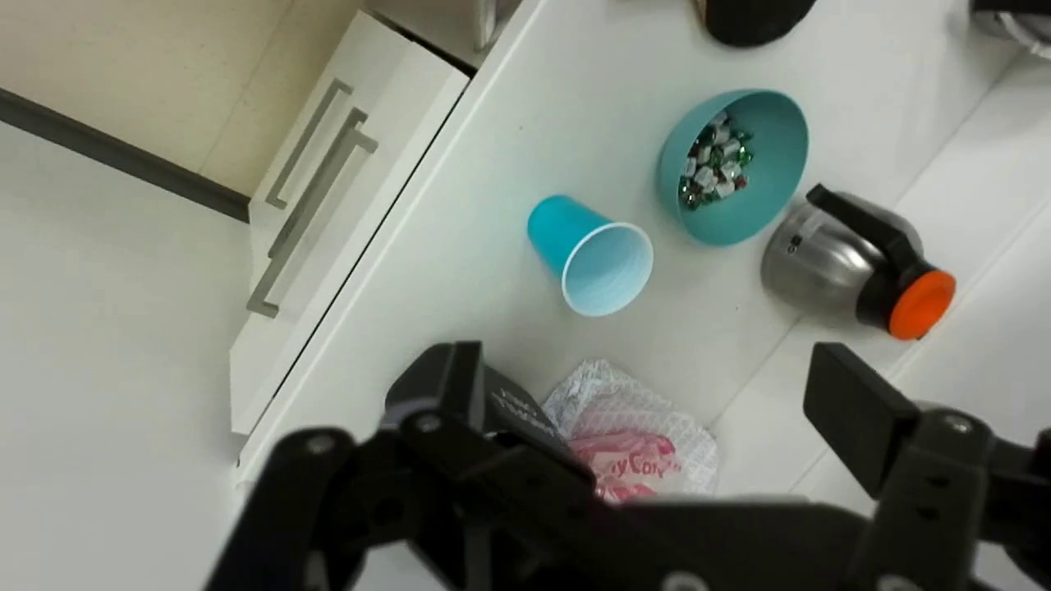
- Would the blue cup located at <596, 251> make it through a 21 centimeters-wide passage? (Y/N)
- Y
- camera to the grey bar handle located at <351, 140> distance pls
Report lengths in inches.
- approx. 25.7 inches
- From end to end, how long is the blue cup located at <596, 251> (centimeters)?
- approx. 12.7 centimeters
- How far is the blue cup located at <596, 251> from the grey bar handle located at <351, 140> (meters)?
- approx. 0.294 meters
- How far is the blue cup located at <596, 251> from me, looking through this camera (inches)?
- approx. 23.0 inches
